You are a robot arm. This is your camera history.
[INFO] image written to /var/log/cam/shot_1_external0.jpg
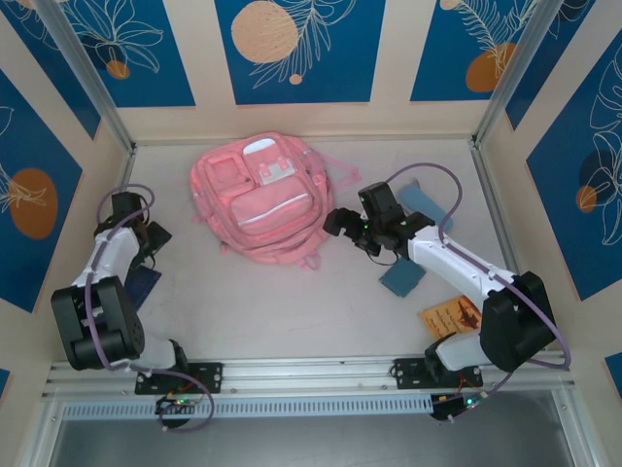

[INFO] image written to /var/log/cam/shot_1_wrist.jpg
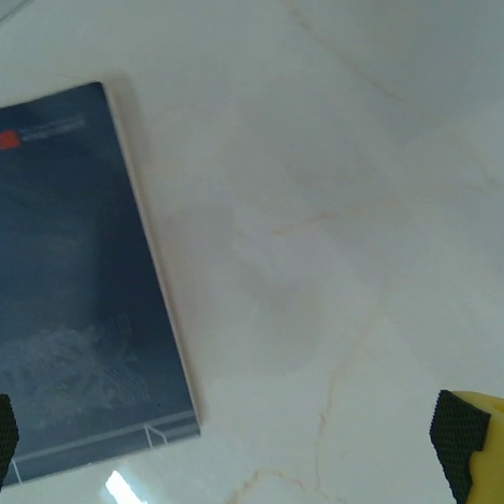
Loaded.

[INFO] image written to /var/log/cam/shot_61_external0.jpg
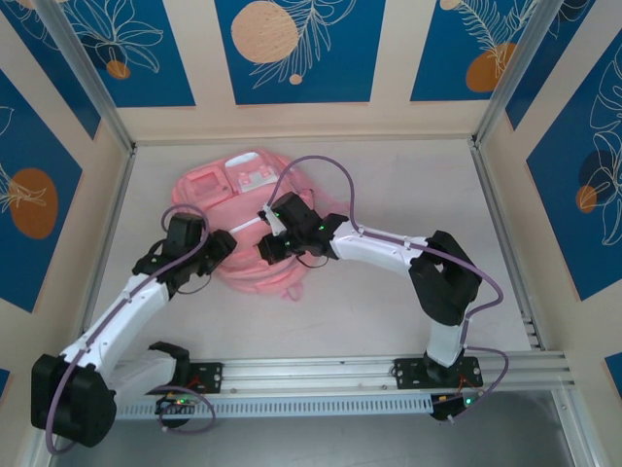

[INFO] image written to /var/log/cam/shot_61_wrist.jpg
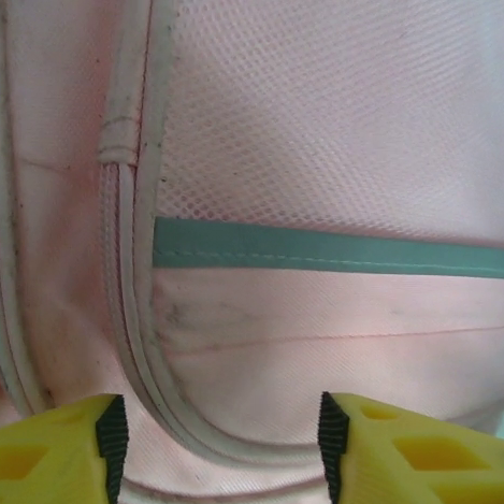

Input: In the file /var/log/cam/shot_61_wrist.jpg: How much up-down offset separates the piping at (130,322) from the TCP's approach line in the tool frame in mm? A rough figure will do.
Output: up 21
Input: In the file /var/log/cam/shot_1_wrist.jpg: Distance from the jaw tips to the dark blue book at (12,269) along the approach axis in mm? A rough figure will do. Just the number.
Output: 61
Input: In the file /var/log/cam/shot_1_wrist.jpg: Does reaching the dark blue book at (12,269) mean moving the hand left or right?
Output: left
